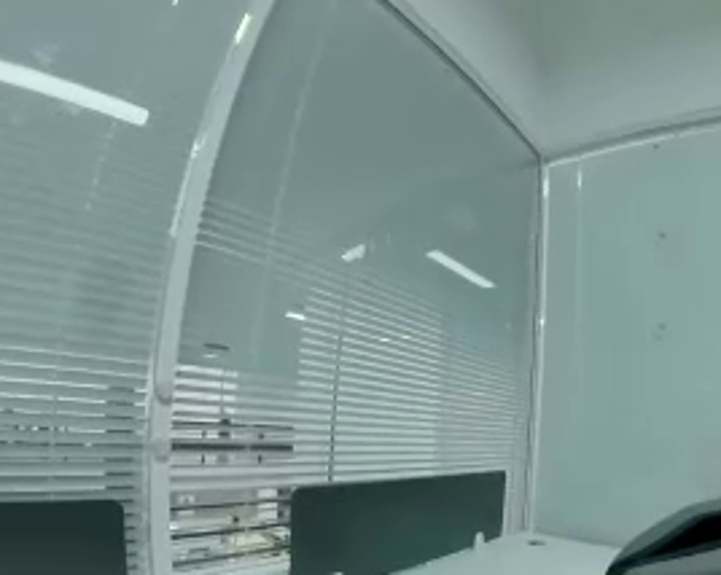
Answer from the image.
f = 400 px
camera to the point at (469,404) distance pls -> 117.1 centimeters
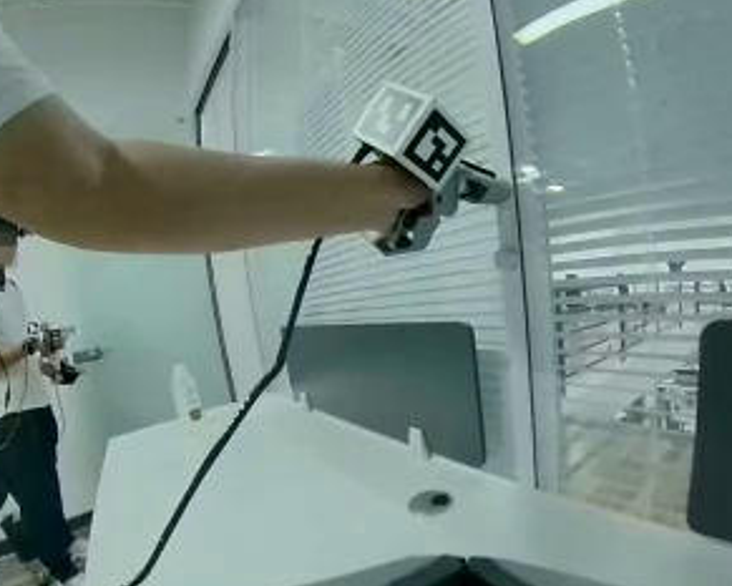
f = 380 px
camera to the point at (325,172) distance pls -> 34.4 centimeters
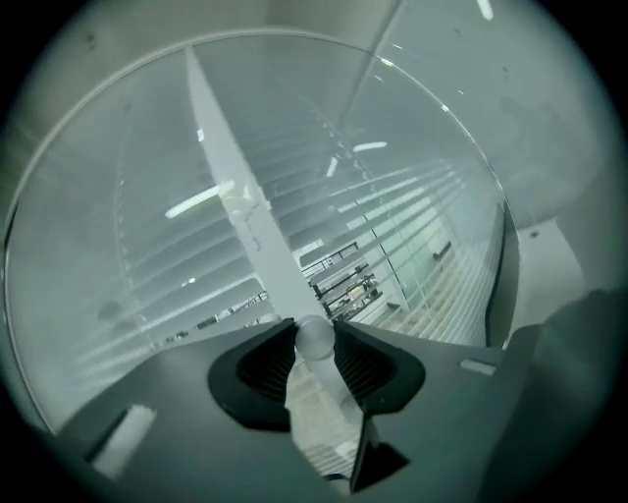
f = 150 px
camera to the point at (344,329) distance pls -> 9.7 centimeters
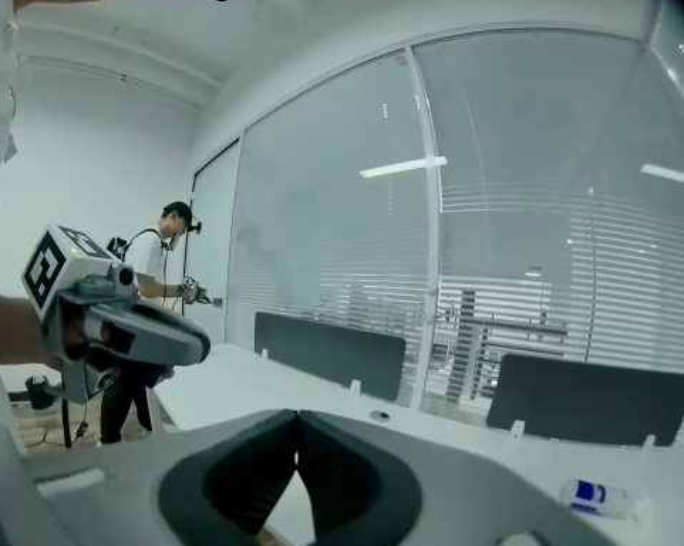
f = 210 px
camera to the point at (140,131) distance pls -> 150.1 centimeters
